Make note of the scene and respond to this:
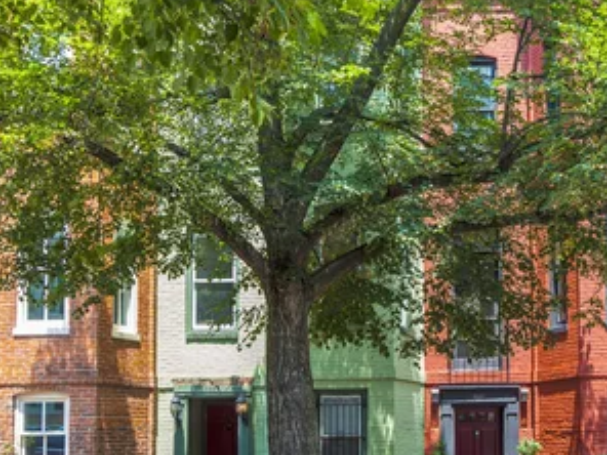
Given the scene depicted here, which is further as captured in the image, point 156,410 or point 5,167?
point 156,410

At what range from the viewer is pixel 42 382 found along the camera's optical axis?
2299 cm

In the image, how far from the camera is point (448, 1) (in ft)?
50.3

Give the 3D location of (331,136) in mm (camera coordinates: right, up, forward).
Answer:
(338, 1115, 14978)

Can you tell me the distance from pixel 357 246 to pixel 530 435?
10.1m

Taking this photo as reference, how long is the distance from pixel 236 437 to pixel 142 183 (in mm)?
12072

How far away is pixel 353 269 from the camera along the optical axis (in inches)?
664

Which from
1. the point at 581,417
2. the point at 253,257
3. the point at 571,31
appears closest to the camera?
the point at 571,31

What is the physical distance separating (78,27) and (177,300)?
12.6 meters

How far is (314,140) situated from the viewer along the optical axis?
15747mm

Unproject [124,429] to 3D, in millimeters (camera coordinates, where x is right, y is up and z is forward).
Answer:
(-3371, -3809, 23786)

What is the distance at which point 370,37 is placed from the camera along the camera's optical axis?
48.0ft

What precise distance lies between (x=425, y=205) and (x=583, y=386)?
9.12 meters

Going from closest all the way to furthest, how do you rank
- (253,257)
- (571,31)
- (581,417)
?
(571,31) < (253,257) < (581,417)

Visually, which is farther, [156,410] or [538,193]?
[156,410]

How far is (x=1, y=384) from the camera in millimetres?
23194

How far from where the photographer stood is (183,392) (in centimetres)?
2450

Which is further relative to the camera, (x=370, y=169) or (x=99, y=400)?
(x=99, y=400)

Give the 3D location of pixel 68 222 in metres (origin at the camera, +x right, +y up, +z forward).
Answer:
(-3.03, 0.07, 16.25)

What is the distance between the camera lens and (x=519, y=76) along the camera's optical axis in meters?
13.9

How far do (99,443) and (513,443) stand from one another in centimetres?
812

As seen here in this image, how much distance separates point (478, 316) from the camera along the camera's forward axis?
18479mm

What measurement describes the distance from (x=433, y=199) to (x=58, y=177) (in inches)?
210
